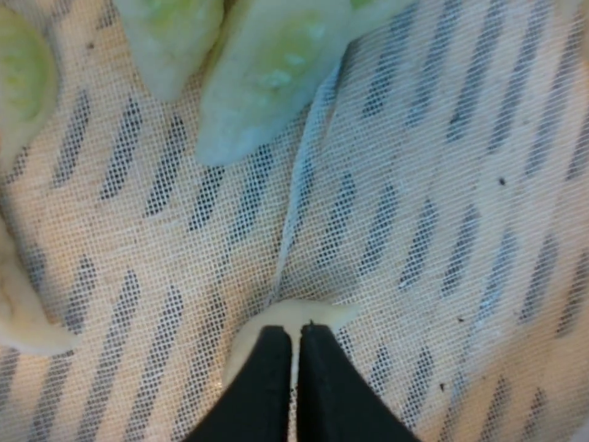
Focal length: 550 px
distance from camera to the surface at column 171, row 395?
Depth: 17.3 centimetres.
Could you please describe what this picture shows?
A dark gripper reaches over a pale cloth with rows of dark dashes, where several pale, dumpling-like items are lying.
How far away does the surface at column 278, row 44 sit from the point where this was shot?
It's about 14.5 centimetres away.
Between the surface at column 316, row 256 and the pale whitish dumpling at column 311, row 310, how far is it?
Straight line: 1.7 centimetres.
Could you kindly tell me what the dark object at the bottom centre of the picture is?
It appears to be the tip of the gripper.
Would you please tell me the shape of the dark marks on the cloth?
They are elongated, slanted dashes.
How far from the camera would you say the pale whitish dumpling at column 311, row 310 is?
About 17.4 centimetres from the camera.
